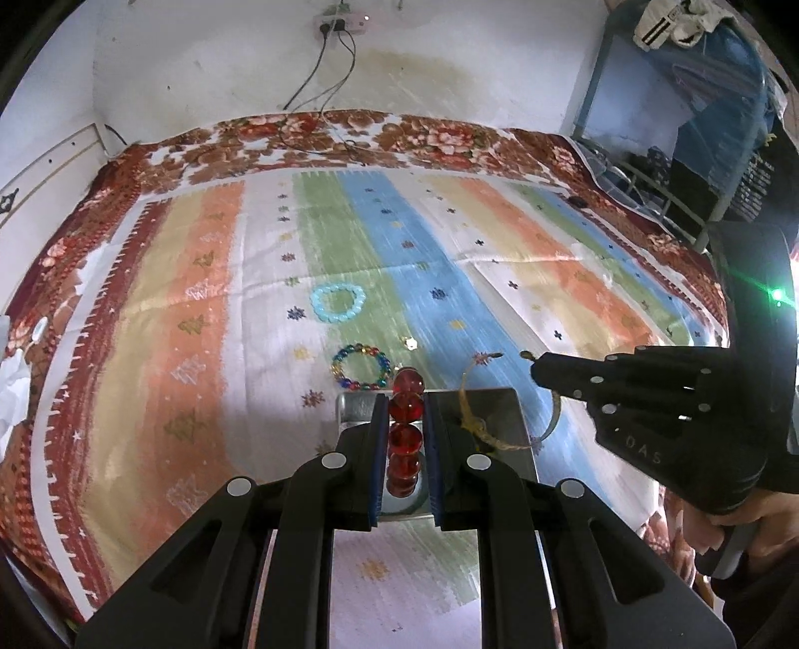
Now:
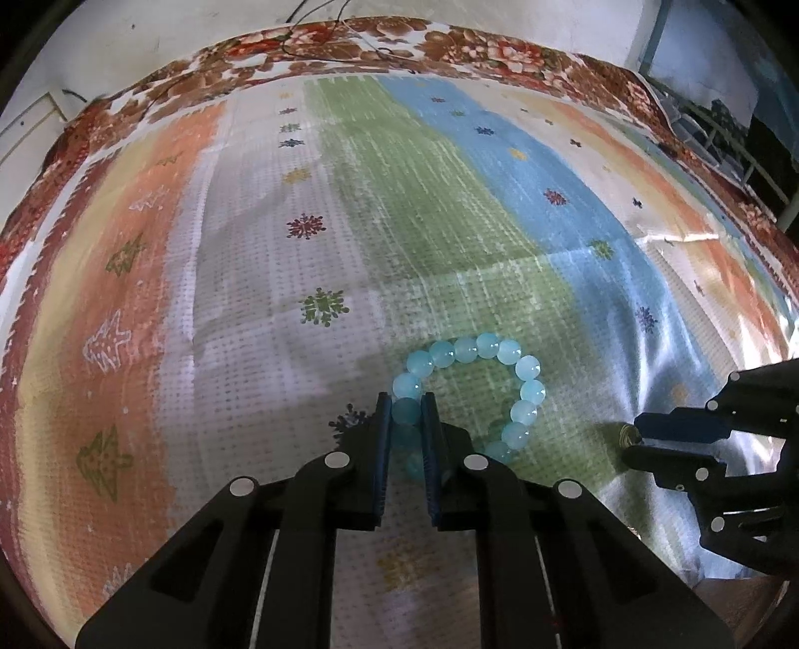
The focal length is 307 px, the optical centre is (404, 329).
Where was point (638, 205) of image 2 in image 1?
[479, 243]
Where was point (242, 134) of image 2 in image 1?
[258, 209]
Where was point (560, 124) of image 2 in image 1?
[449, 198]
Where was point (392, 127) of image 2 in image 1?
[334, 212]
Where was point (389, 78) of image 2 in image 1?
[344, 173]
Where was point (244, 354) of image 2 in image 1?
[263, 294]
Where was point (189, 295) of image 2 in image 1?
[241, 276]
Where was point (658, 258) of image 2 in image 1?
[471, 269]
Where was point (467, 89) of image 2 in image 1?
[394, 178]
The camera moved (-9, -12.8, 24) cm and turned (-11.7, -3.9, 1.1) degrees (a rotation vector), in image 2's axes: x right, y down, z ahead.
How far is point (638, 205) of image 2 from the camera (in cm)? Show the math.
Same point in image 1: (479, 243)
Lens distortion: too large to triangulate
Depth ≈ 24.3 cm
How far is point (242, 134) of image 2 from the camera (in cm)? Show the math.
Same point in image 1: (258, 209)
Lens distortion: too large to triangulate
Depth ≈ 23.1 cm
